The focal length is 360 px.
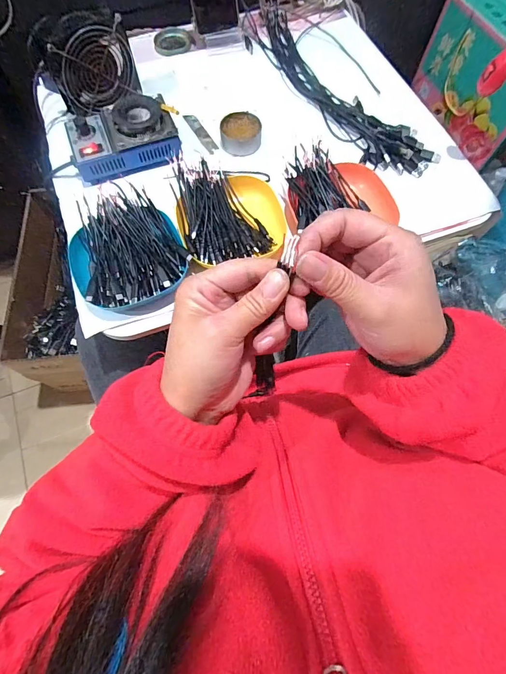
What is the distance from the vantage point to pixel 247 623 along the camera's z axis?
0.178 metres

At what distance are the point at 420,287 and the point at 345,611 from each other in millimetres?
185

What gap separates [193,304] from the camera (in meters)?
0.230

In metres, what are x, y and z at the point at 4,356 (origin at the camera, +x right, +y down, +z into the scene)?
(-0.489, 0.038, 0.700)

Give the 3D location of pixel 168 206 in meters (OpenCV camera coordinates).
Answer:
(-0.112, -0.173, 0.473)

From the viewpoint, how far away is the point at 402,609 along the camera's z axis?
18.4 cm

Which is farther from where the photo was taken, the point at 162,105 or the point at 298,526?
the point at 162,105

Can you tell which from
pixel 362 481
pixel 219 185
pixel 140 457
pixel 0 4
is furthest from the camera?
pixel 0 4

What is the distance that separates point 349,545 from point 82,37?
2.219ft

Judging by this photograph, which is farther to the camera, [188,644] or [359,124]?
[359,124]

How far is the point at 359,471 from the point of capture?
27.1 cm

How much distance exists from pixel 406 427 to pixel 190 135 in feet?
1.742

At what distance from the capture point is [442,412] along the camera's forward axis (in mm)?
236

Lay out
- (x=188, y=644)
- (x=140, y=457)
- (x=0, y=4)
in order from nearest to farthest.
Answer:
1. (x=188, y=644)
2. (x=140, y=457)
3. (x=0, y=4)

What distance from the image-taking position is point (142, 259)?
450 millimetres

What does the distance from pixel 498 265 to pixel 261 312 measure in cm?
76.9

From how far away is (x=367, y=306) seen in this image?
0.218 m

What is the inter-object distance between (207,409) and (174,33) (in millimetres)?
729

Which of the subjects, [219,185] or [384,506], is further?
[219,185]

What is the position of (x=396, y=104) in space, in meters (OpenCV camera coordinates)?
(0.235, -0.381, 0.584)

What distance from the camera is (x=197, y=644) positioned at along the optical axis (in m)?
0.175

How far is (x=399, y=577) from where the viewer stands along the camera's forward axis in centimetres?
19.8

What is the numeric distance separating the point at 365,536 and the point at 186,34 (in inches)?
32.04
